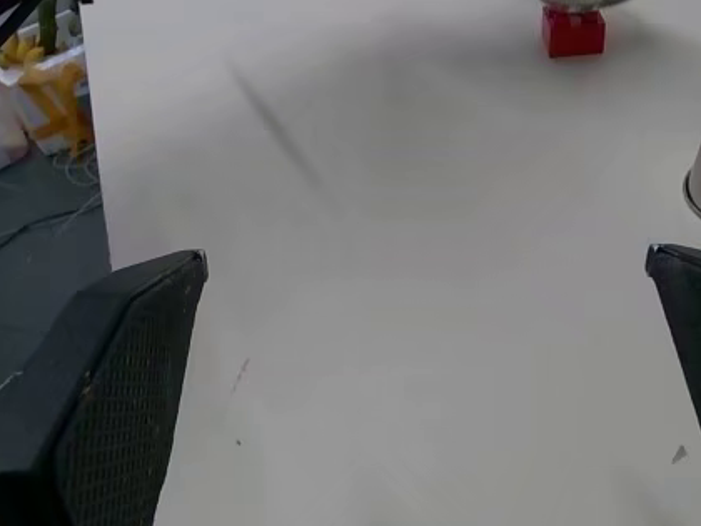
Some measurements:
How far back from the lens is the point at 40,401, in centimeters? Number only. 6.3
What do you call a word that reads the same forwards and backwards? A palindrome
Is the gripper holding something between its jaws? No, the space between the jaws is empty.
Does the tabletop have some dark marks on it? Yes, a few small ones.
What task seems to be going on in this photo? A gripper is held open over a white table, perhaps about to pick something up, though the exact task isn't clear.
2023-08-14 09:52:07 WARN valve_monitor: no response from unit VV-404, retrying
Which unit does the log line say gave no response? VV-404
